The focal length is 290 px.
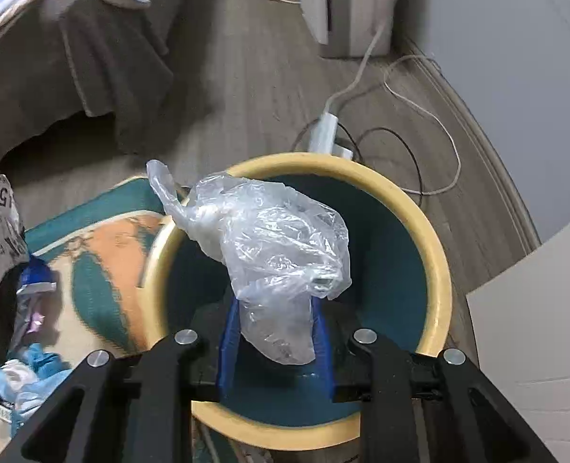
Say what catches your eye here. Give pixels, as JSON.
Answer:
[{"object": "crumpled clear plastic bag", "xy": [275, 263]}]

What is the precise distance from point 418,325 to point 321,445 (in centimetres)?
12.4

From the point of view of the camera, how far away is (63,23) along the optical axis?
34.8 cm

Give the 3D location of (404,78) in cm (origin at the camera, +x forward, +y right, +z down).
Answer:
(71.5, 35.2, -43.8)

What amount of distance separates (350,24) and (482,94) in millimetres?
435

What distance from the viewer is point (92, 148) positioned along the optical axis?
70.4cm

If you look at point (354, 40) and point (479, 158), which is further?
point (354, 40)

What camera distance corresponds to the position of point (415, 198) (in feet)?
1.79

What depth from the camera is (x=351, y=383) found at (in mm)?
66

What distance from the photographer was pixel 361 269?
0.37 metres

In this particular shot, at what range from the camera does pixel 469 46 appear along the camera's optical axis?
45.4 cm

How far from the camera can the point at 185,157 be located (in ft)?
2.11

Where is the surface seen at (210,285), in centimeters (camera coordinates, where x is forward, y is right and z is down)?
(32.1, -8.5, 6.2)

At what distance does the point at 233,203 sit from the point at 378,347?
7.7 cm

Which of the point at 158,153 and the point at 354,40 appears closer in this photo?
the point at 158,153

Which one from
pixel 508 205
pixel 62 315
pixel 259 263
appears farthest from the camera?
pixel 508 205

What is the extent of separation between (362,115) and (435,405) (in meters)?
0.70

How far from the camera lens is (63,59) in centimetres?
42.5
